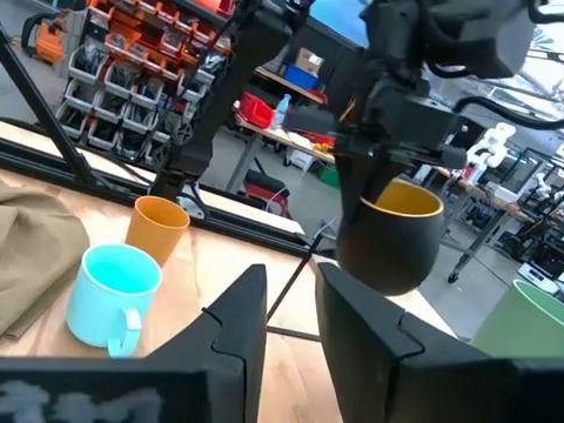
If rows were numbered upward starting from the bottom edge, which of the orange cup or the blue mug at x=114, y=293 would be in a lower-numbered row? the blue mug
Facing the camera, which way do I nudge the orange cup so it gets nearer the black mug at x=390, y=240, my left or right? left
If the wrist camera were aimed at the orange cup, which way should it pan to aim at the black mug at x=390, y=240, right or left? right
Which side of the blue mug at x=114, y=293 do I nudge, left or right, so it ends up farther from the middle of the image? right
